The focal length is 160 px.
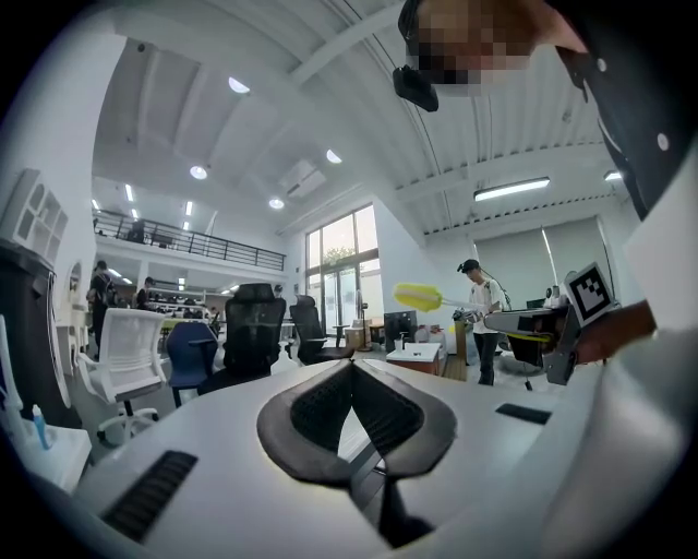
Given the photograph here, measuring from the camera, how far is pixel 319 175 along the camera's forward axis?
461.6 centimetres

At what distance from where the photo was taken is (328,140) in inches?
45.65

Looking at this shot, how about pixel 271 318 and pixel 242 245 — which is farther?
pixel 242 245

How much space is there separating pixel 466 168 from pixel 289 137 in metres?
4.182

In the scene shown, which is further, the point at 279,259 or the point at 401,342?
the point at 279,259

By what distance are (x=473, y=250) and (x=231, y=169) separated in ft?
22.827

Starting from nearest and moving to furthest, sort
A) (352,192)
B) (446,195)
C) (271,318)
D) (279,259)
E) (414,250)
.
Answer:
(271,318), (446,195), (414,250), (352,192), (279,259)

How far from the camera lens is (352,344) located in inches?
156.56

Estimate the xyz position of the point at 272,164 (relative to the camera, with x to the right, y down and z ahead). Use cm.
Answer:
(-230.0, -337.3, 400.1)

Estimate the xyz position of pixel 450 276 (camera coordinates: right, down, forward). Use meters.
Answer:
(2.256, -0.043, 3.352)

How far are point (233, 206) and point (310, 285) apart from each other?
4.171 meters

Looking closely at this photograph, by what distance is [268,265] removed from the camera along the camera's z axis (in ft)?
20.389

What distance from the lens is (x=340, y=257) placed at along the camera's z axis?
5.644m

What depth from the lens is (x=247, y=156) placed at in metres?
3.552

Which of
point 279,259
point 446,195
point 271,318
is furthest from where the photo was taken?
point 279,259

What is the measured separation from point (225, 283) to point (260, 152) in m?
4.804

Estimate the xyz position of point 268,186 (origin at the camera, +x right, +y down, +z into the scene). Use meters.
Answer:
(-2.726, -3.104, 4.756)

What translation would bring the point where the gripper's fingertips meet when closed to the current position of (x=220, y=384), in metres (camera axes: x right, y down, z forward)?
(-0.780, 0.581, 0.618)

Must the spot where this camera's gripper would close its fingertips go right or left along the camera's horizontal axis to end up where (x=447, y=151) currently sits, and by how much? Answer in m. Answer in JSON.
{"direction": "right", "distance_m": 1.125}

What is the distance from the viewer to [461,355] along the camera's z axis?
9.385 ft

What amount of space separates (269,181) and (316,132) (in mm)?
4674

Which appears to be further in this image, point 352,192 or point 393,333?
point 352,192

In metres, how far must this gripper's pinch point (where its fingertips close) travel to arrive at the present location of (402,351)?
1.639

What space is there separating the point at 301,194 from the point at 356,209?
1990mm

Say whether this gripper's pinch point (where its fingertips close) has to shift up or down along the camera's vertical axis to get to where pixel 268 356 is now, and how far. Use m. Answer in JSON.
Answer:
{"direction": "down", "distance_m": 0.558}

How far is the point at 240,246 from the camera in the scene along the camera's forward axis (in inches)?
212.31

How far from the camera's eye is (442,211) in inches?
107.44
